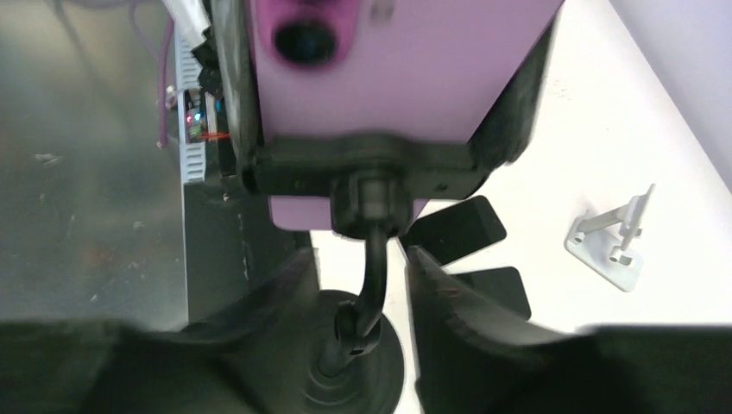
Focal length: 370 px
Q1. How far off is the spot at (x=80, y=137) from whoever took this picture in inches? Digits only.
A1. 18.5

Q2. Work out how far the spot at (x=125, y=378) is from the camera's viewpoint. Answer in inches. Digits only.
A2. 1.3

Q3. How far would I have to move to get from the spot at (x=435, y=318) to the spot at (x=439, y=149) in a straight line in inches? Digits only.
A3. 2.3

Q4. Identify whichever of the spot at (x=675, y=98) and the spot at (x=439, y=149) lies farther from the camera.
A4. spot at (x=675, y=98)

